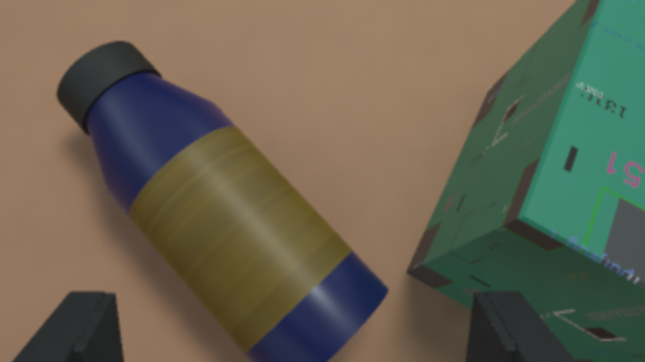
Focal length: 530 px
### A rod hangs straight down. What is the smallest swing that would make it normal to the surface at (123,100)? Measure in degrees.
22

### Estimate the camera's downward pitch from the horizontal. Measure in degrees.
69

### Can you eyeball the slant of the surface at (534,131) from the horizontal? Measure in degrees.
90

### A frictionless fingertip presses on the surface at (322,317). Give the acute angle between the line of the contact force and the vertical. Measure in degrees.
5

